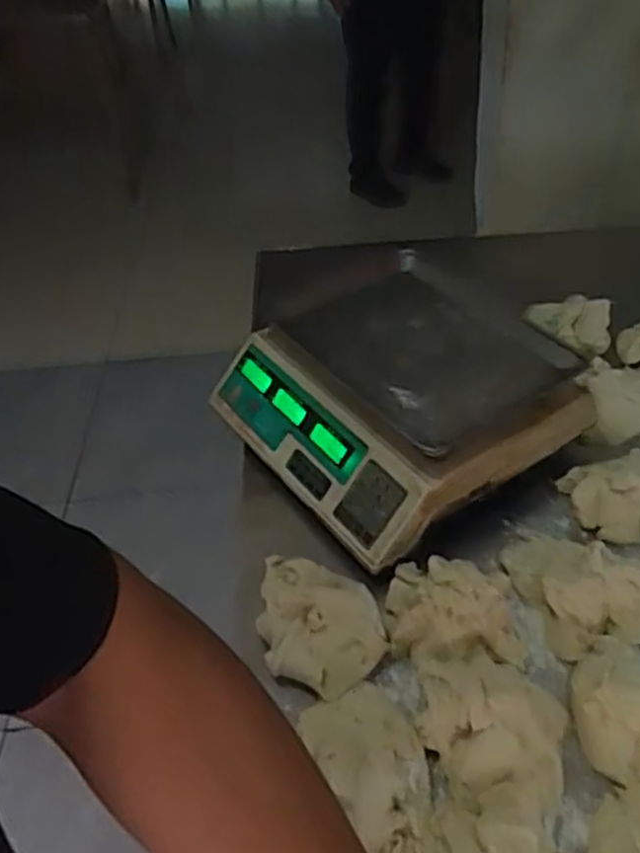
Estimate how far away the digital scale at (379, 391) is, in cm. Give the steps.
Edges: (296, 497), (502, 301)
Physical span ≈ 32.9 cm
Apparent span = √((502 - 296)² + (497 - 301)²) = 284 px
Focal length ≈ 780 px
Depth = focal length · physical span / apparent span = 780 · 32.9 / 284 = 90.4 cm
